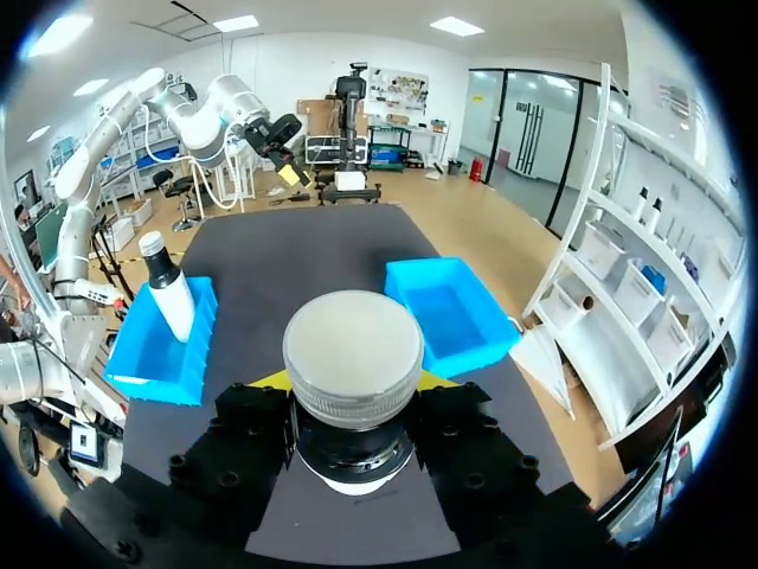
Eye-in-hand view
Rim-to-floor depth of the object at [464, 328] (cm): 6.8
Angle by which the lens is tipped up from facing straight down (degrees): 49
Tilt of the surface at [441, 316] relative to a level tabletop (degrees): 2
